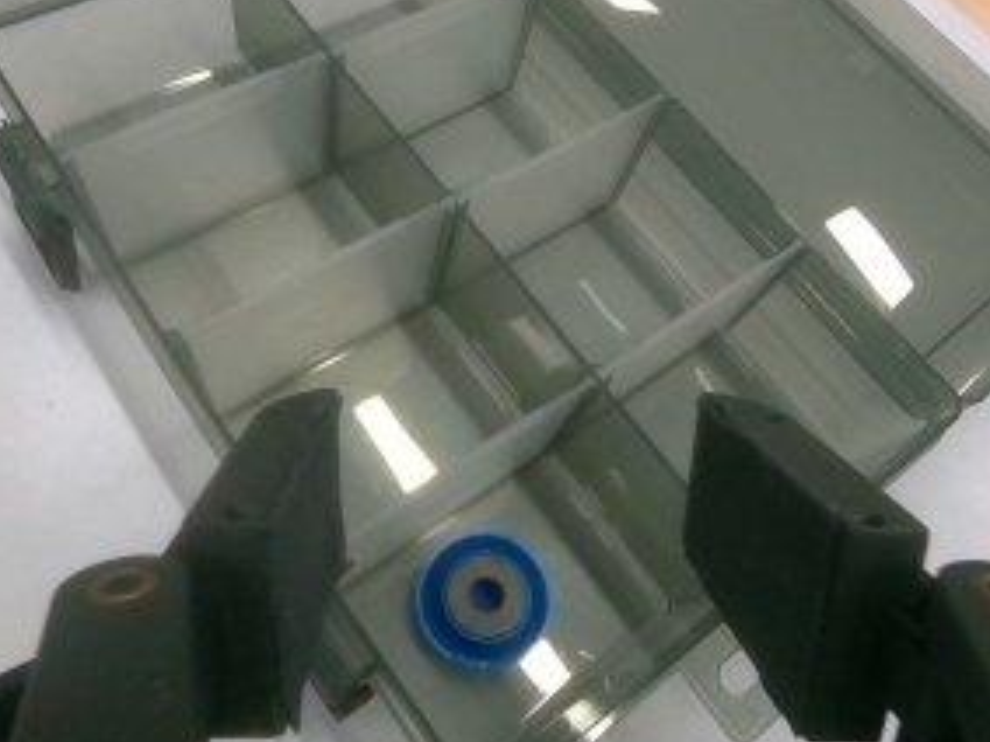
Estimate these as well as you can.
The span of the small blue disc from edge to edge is 27 millimeters.
